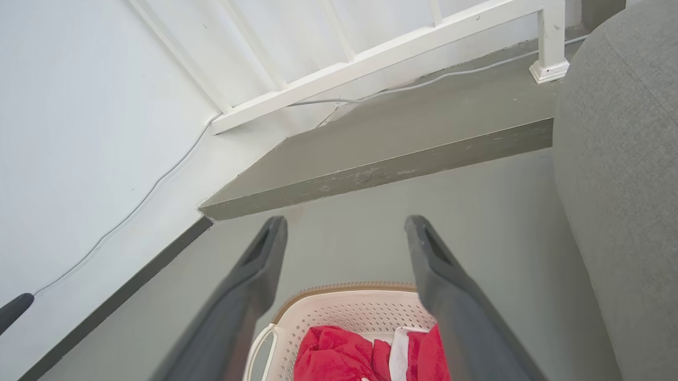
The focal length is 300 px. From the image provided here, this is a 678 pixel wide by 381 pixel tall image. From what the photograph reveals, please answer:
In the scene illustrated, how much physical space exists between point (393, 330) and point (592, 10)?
2.673 ft

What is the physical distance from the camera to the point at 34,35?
1.986ft

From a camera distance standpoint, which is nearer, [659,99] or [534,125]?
[659,99]

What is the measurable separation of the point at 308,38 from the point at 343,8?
0.441ft

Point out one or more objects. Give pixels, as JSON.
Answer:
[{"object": "thin cable", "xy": [129, 215]}]

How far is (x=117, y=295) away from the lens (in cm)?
91.4

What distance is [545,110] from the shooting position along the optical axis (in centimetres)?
57.7

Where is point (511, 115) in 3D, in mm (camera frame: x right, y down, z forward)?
(349, -151, 607)

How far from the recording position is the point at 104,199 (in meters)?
0.80

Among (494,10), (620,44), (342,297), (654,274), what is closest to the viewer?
(654,274)

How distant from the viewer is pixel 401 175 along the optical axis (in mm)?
713

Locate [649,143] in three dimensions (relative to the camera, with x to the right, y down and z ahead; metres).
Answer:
(0.228, -0.034, 0.213)

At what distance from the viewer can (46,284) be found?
2.619 feet

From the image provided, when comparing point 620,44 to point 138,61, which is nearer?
point 620,44

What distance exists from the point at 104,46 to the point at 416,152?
753 millimetres

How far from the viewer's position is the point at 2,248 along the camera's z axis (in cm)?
71.3

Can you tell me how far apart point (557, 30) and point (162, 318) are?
1.13 m

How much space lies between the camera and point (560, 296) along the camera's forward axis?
1.377 ft
